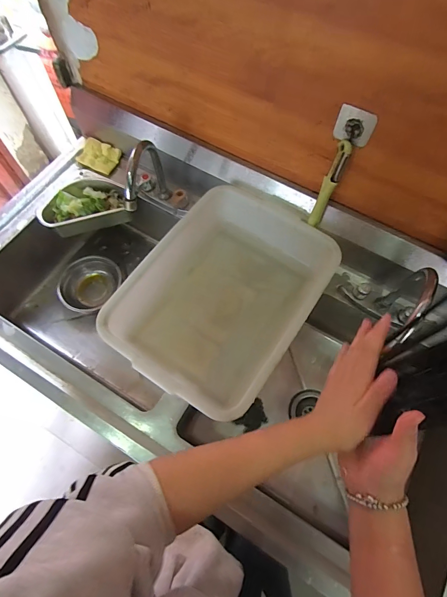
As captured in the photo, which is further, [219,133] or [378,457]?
[219,133]

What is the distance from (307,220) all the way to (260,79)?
0.25 meters

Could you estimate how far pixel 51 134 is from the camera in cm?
161.7

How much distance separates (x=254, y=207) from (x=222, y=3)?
315 mm

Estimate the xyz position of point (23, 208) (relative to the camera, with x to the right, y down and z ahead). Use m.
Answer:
(-0.466, -0.208, 0.758)

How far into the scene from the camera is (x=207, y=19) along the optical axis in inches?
19.07

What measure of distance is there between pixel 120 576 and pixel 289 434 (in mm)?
196

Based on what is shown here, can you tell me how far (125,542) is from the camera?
251 millimetres

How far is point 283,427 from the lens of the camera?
362mm

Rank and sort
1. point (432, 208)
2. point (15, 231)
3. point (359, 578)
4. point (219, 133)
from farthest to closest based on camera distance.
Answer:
point (15, 231) > point (219, 133) > point (432, 208) > point (359, 578)

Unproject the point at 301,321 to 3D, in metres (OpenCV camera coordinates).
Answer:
(0.135, 0.040, 0.562)

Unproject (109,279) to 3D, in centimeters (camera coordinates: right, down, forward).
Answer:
(-30.7, -5.2, 87.9)

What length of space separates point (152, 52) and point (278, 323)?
21.56 inches

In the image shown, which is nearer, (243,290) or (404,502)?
(404,502)

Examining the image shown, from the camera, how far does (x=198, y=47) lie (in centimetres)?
52.7

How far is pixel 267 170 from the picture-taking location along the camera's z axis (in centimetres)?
66.1

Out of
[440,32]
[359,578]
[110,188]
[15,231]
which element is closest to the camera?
[359,578]

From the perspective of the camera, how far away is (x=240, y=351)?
0.65 meters

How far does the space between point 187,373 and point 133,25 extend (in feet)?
2.04

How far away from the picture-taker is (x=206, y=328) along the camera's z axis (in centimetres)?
66.4

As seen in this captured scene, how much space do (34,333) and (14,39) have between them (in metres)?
1.26

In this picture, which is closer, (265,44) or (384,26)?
(384,26)

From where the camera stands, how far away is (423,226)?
1.901 ft
